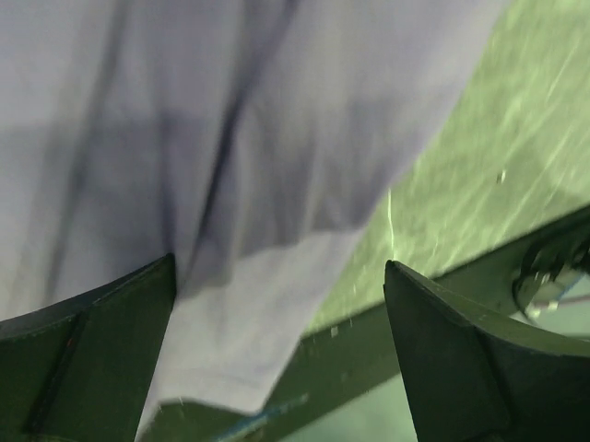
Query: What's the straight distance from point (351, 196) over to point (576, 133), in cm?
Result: 18.4 centimeters
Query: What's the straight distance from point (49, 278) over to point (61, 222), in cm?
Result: 2.6 centimeters
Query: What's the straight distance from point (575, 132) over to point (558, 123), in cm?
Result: 2.7 centimeters
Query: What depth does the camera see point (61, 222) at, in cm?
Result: 12.6 centimeters
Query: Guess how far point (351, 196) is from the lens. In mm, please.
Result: 183 millimeters
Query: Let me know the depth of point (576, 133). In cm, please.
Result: 24.6 centimeters
